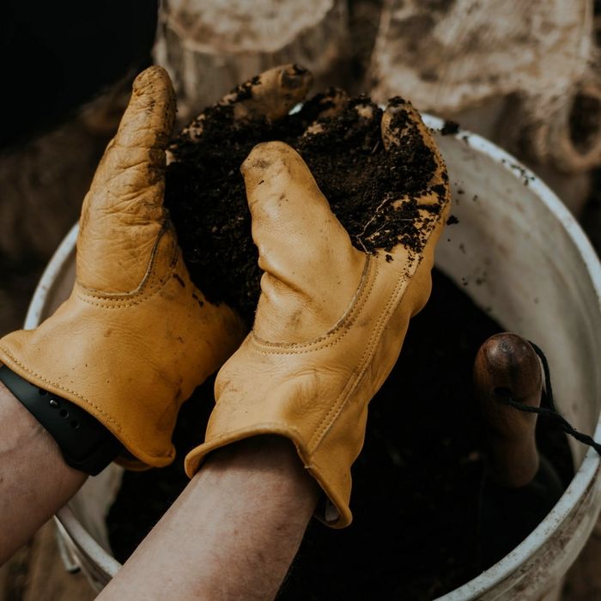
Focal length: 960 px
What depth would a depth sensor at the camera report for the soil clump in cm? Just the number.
52.3
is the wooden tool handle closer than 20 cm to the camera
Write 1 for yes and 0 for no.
0
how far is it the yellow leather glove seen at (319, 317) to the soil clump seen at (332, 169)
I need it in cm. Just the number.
10.7
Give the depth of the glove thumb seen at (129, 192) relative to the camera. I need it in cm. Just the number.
48.2
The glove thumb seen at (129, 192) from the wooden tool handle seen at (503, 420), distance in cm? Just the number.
22.7
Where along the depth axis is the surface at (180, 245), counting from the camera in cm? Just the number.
51.5
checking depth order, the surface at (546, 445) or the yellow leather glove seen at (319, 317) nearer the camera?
yellow leather glove seen at (319, 317)
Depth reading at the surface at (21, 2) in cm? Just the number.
59.4
